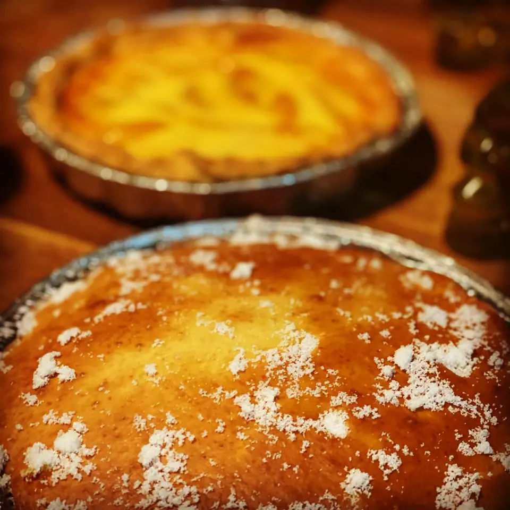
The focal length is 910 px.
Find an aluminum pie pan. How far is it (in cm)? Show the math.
Position in the image: (221, 192)
Edges: (45, 154), (418, 116)
Size in pixels = sqrt((418 - 45)^2 + (154 - 116)^2) = 375 px
Physical size ≈ 19.7 cm
Depth = focal length * physical size / size in pixels = 910 * 19.7 / 375 = 47.8 cm
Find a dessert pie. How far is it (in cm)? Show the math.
Position in the image: (215, 101)
Edges: (32, 101), (398, 99)
Size in pixels = sqrt((398 - 32)^2 + (101 - 99)^2) = 366 px
Physical size ≈ 21.7 cm
Depth = focal length * physical size / size in pixels = 910 * 21.7 / 366 = 54.0 cm
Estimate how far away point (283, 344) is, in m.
0.37
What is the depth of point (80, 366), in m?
0.37
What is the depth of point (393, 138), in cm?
50.1
